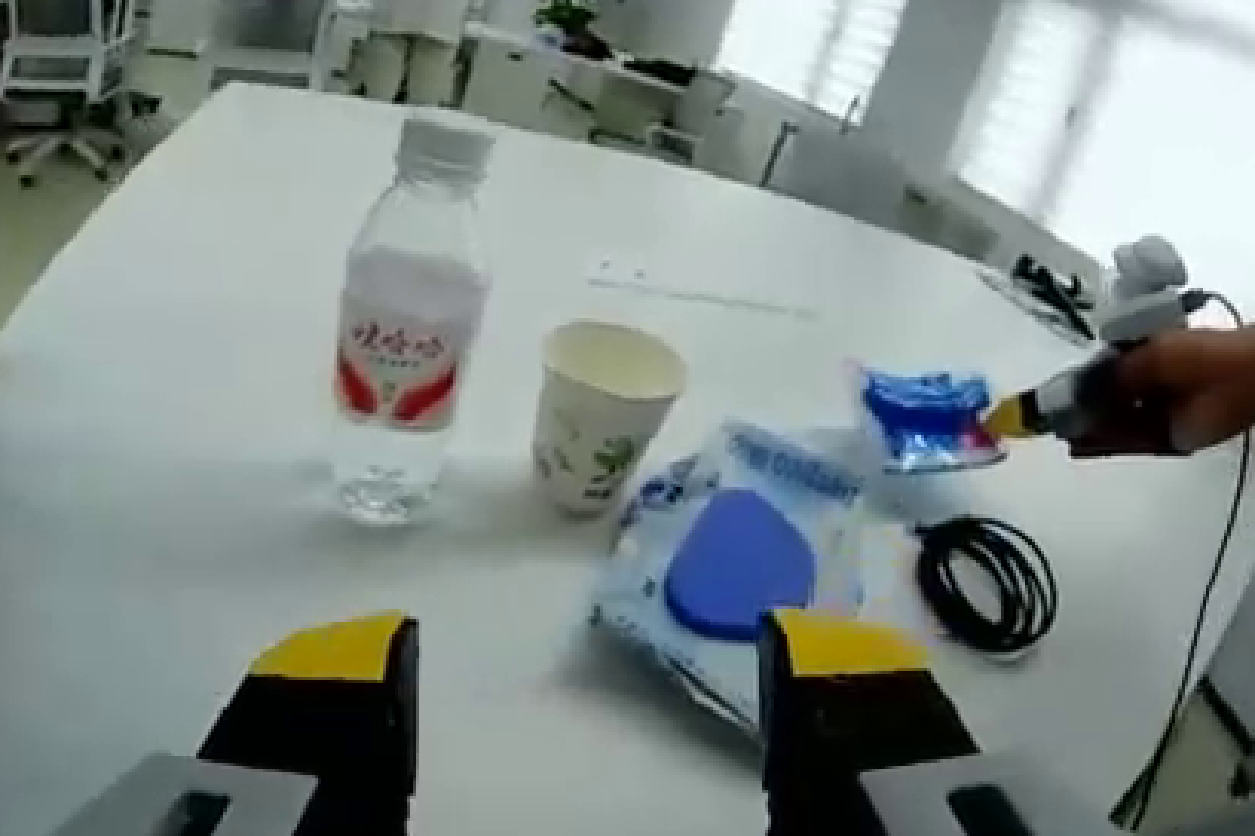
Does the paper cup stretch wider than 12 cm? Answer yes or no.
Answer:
no
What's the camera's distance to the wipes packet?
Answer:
~30.9 cm
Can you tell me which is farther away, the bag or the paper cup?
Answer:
the bag
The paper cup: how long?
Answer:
~9.6 cm
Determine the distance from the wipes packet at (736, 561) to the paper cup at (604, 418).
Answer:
~10.6 cm
